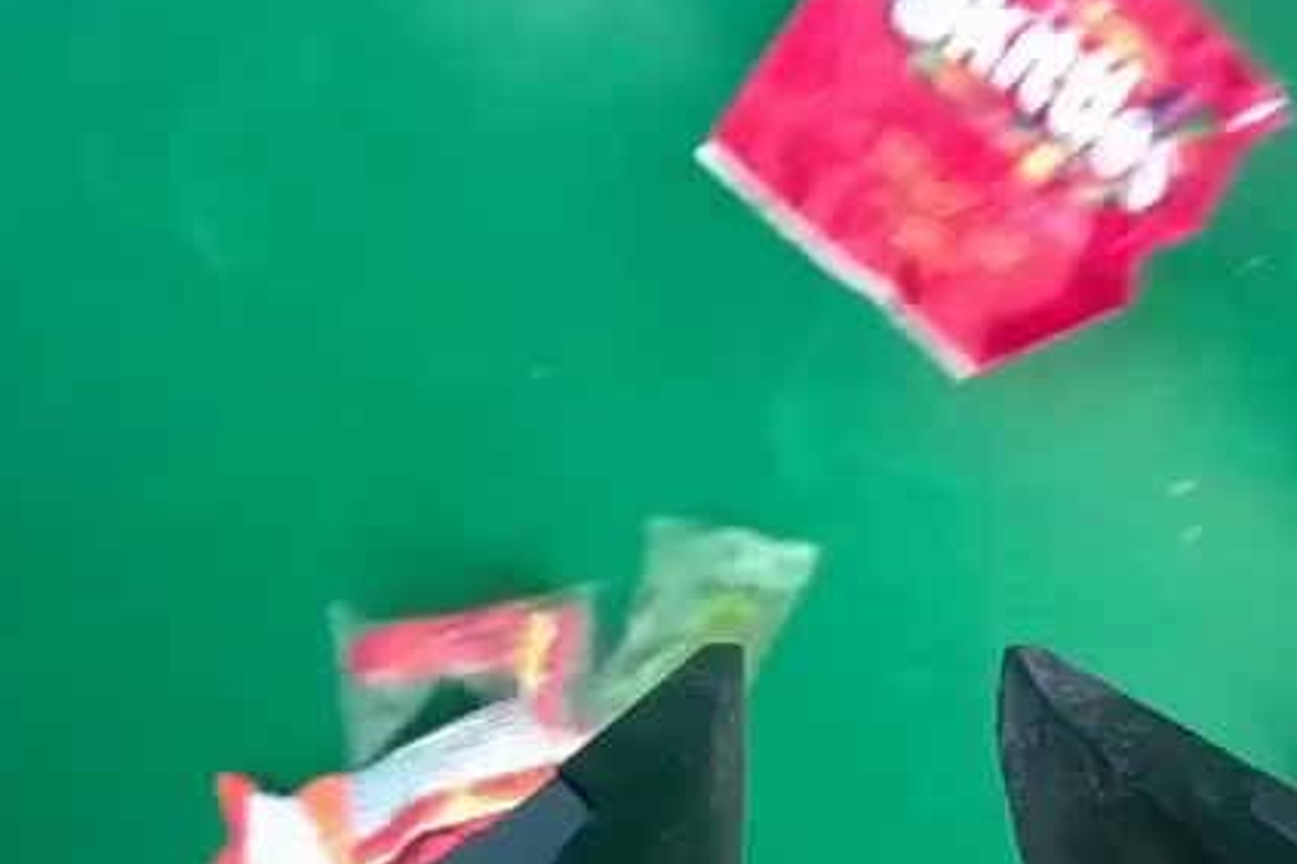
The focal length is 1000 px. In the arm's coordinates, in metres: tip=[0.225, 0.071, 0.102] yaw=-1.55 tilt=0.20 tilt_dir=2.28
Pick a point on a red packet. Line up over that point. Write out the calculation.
Red packet: pixel (981, 136)
Where the gripper would land: (936, 382)
Error right in the image ≈ 0.005 m
Error up in the image ≈ 0.047 m
Image right, in the arm's axes = (cos(yaw), sin(yaw)) = (cos(-1.55), sin(-1.55)) = (0.021, -1.000)
Image up, in the arm's axes = (-sin(yaw), cos(yaw)) = (1.000, 0.021)
Move = error right * image right + error up * image up = 0.005 * (0.021, -1.000) + 0.047 * (1.000, 0.021) = (0.047, -0.004) m
Goal = tip + move = (0.225, 0.071) + (0.047, -0.004) = (0.272, 0.067) m
Length of the move = sqrt(0.047^2 + (-0.004)^2) = 0.047 m
Already lined up (within 0.02 m)? 0.047 >= 0.02, so no
